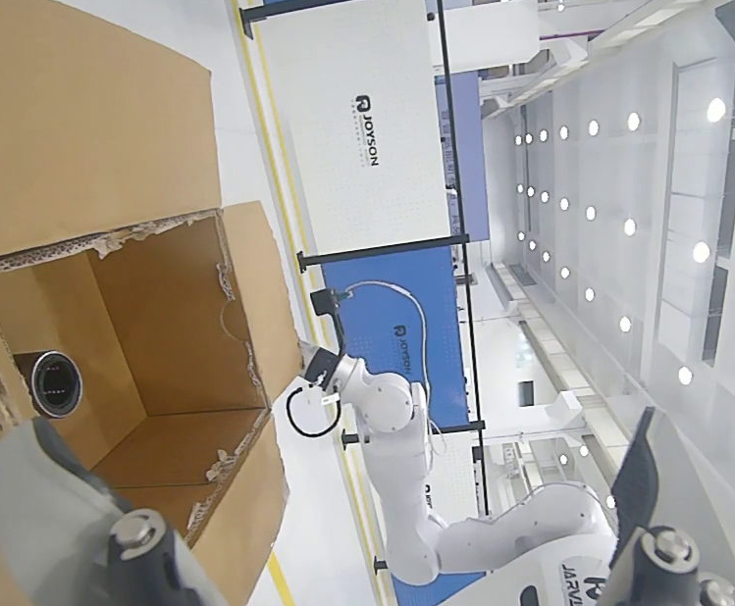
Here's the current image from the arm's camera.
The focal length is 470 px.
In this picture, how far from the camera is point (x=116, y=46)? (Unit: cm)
32.9 cm
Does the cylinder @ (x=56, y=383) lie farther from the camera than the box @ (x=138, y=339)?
Nope
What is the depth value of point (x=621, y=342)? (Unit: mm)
7746 mm
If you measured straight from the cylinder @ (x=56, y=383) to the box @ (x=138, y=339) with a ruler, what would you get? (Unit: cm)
18.5 cm
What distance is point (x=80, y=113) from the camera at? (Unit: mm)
295 mm
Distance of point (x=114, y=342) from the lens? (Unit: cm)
54.6 cm
